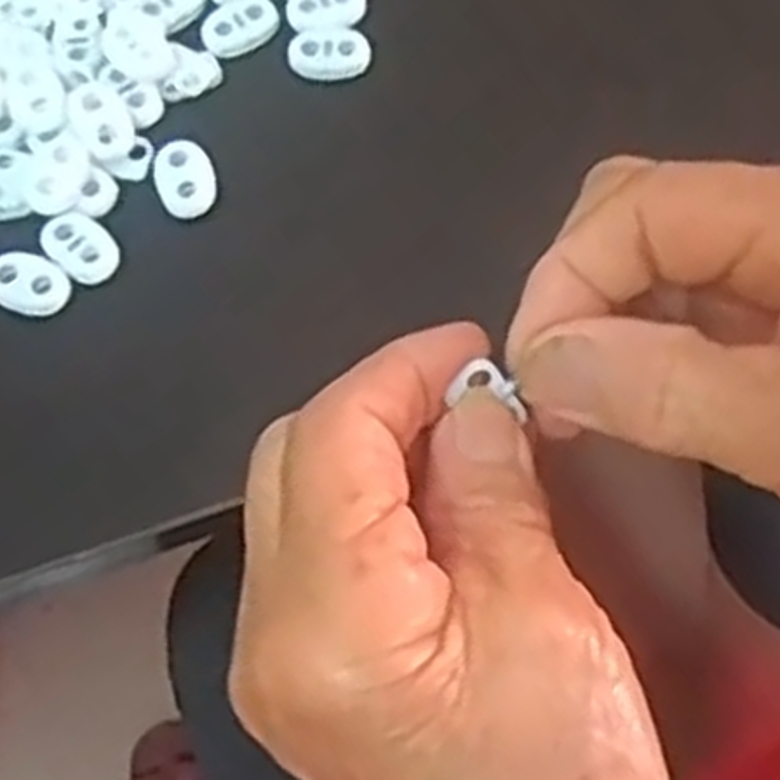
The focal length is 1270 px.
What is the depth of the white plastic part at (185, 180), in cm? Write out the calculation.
Edge pixels: (185, 139), (185, 220)
Physical size ≈ 2.2 cm
Size in the image = 220 − 139 = 81 px
Distance = focal length × physical size / size in the image = 1270 × 2.2 / 81 = 34.5 cm
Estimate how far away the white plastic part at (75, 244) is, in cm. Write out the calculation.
Edge pixels: (49, 220), (111, 277)
Physical size ≈ 2.2 cm
Size in the image = √((111 − 49)² + (277 − 220)²) = 84 px
Distance = focal length × physical size / size in the image = 1270 × 2.2 / 84 = 33.3 cm
